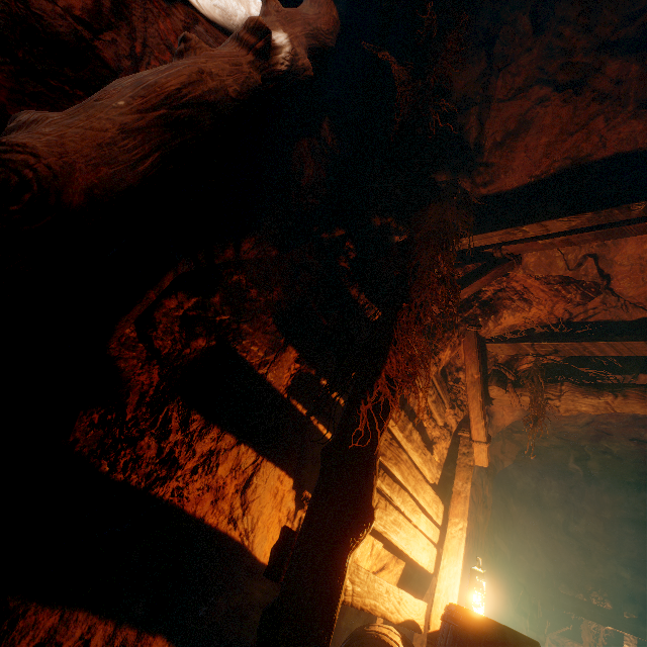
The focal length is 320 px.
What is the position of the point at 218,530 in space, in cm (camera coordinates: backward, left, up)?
(-201, 65, -129)

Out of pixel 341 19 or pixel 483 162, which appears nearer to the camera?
pixel 341 19

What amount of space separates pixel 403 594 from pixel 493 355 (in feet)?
10.5

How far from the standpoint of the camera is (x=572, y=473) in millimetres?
7859

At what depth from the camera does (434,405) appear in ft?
12.8

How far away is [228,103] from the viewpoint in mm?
1358

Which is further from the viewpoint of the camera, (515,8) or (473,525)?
(473,525)

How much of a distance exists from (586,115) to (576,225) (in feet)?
2.88

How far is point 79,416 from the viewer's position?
4.56 feet

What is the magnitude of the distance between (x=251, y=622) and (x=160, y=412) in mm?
1964

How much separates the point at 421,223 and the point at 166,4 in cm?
236

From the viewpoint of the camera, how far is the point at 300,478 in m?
2.72

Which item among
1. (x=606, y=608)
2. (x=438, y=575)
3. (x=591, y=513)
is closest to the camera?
(x=438, y=575)

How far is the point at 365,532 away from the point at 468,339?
9.79 ft

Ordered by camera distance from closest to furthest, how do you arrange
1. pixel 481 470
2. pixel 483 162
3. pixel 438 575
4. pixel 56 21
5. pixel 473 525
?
pixel 56 21, pixel 483 162, pixel 438 575, pixel 473 525, pixel 481 470

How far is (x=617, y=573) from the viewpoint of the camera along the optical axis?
8.60m

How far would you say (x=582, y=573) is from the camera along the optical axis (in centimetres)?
912

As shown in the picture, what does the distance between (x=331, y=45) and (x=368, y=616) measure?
5.50 m

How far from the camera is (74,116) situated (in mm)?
1012

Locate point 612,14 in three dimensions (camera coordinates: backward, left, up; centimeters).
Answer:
(-216, -193, 207)

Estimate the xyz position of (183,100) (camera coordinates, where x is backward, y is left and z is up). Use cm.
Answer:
(-119, 51, 82)

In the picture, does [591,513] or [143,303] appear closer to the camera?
[143,303]

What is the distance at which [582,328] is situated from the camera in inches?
167
